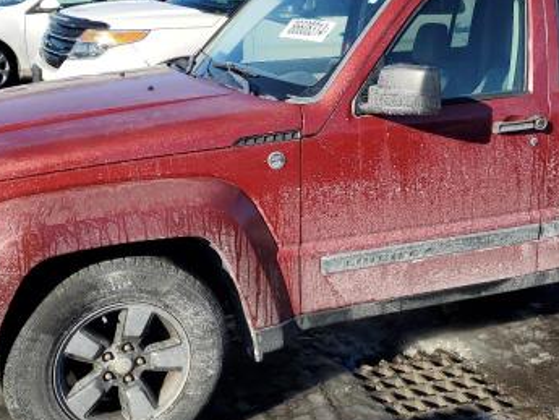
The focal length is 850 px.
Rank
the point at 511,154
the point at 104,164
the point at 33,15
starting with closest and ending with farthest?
the point at 104,164, the point at 511,154, the point at 33,15

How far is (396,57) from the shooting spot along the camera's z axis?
12.0 ft

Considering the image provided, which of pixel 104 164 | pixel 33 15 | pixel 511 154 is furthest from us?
pixel 33 15

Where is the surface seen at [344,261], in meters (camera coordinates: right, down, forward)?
(0.28, 0.22, 3.64)

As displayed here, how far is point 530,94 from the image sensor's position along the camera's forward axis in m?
3.86

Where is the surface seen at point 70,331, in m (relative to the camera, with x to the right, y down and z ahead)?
(-0.78, 0.45, 3.29)

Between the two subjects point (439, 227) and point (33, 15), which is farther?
point (33, 15)

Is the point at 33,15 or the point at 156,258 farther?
the point at 33,15

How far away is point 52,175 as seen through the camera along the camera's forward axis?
318 cm

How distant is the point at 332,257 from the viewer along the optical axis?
361 cm

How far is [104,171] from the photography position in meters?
3.23

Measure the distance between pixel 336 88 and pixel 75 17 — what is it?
589 centimetres

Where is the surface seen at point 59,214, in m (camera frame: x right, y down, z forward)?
(-0.79, 0.02, 3.14)

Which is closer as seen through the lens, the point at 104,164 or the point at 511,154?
the point at 104,164

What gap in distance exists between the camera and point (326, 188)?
139 inches

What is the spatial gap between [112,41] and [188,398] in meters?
5.29

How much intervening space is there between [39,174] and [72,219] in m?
0.21

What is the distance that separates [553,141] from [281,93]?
4.30 ft

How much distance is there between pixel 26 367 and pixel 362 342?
192cm

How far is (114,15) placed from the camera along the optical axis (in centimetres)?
837

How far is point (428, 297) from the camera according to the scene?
153 inches

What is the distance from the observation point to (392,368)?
4.31 meters

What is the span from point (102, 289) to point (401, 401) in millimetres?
1541
